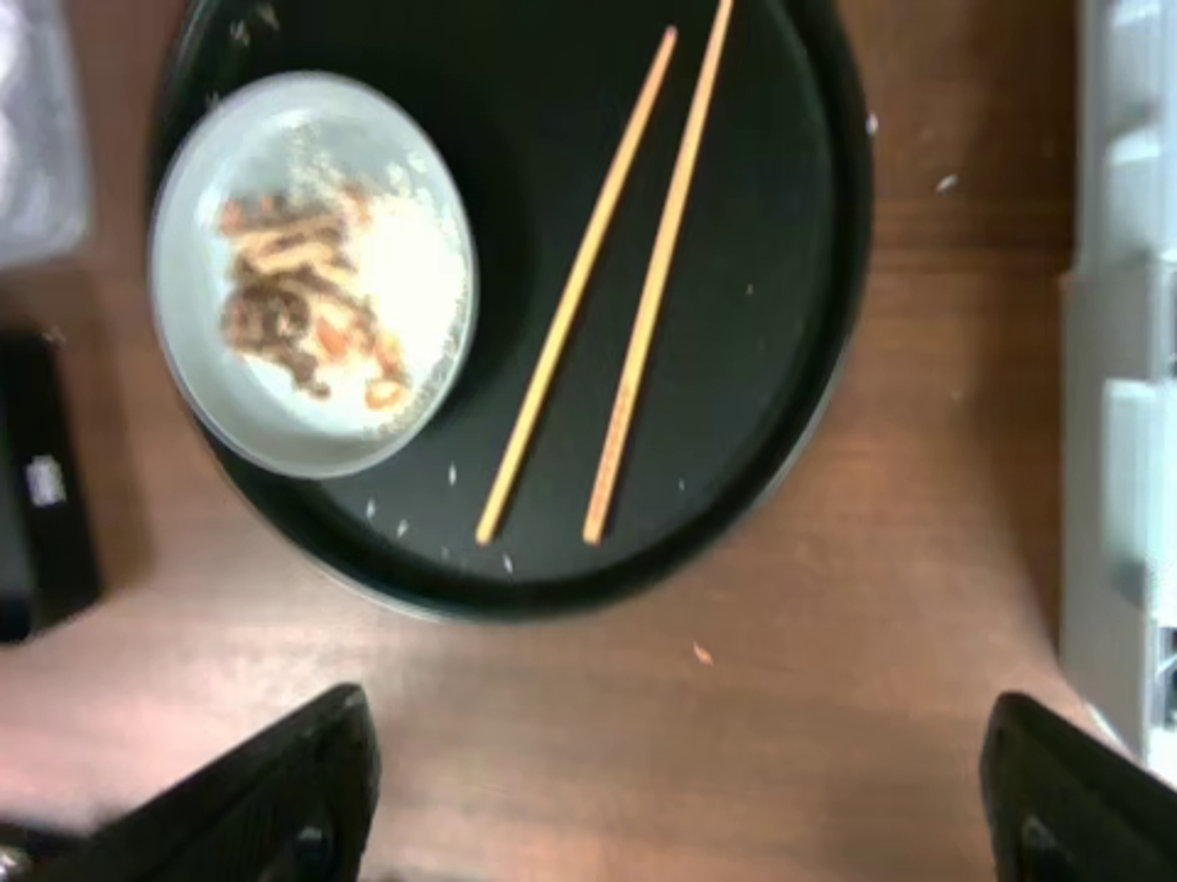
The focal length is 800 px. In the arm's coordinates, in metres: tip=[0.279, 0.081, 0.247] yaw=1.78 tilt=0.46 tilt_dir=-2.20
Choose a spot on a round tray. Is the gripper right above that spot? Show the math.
Round tray: pixel (785, 368)
Where the gripper would land: (862, 469)
Gap right in the picture ≈ -0.033 m
Gap up in the picture ≈ 0.043 m
Picture right, in the arm's axes = (cos(yaw), sin(yaw)) = (cos(1.78), sin(1.78)) = (-0.208, 0.978)
Picture up, in the arm's axes = (-sin(yaw), cos(yaw)) = (-0.978, -0.208)
Move = gap right · picture right + gap up · picture up = -0.033 · (-0.208, 0.978) + 0.043 · (-0.978, -0.208) = (-0.035, -0.041) m
Target = tip + move = (0.279, 0.081) + (-0.035, -0.041) = (0.244, 0.040) m
Distance to move = √((-0.035)² + (-0.041)²) = 0.054 m
Lined up (within 0.02 m)? 0.054 ≥ 0.02, so no
